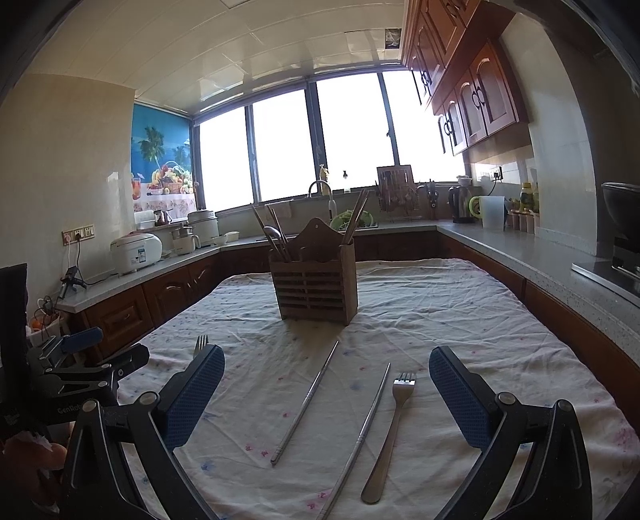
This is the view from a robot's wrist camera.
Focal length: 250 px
Query: How far does the fork at (x=403, y=385) lie from the point of view of this shot (cm)? Leave out the unit.
Result: 23.1
Query: Measure the straight-line distance from the fork at (x=403, y=385) to the slatted wooden utensil holder at (x=316, y=286). Use cm. Leave out the unit.
Result: 23.6
Query: What's the slatted wooden utensil holder's width (cm)? Leave out the unit.
Result: 15.4
